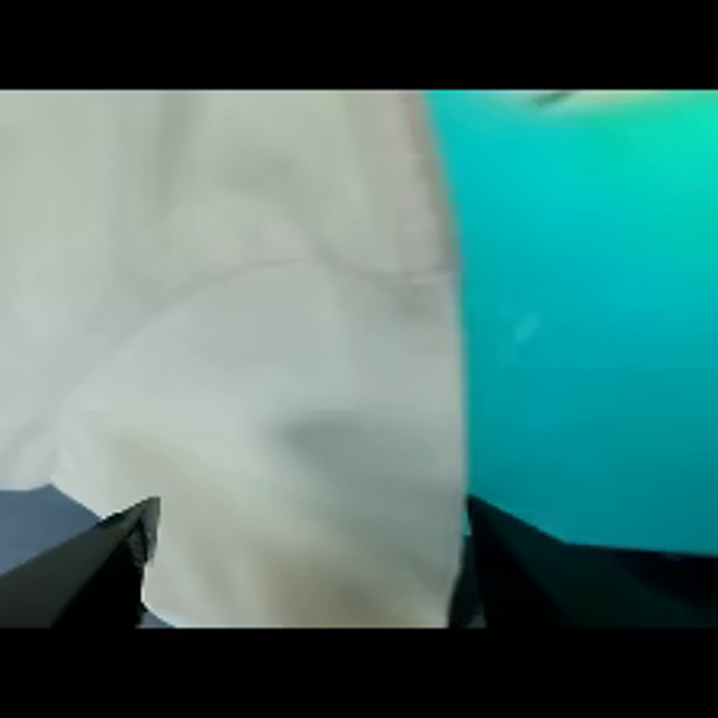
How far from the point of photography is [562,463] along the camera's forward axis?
16.0 cm

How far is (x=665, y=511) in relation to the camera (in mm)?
151

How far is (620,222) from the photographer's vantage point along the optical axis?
12.6cm

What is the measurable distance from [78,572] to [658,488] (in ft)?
0.381

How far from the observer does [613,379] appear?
0.467 ft

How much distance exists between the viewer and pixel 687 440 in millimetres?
140

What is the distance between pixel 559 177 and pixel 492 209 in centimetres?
1.5

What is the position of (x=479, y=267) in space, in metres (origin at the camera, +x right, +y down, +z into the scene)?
(0.034, -0.027, 0.147)

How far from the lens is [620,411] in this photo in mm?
145

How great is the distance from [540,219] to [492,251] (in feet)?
0.040

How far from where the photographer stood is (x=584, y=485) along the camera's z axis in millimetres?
160

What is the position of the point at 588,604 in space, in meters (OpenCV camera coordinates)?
(0.055, 0.040, 0.146)

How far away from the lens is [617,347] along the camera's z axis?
5.45 inches

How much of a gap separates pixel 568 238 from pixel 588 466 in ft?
0.167

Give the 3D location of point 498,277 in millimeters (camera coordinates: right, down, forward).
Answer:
(37, -24, 146)

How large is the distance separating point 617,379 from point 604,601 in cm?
4.4

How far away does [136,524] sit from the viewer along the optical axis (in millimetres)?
171
